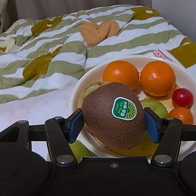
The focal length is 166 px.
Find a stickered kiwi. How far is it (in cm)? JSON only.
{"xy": [114, 115], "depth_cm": 12.4}
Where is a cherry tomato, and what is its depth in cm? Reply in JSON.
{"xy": [182, 98], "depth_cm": 22.6}
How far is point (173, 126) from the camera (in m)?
0.095
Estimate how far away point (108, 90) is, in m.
0.137
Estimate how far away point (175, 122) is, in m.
0.100
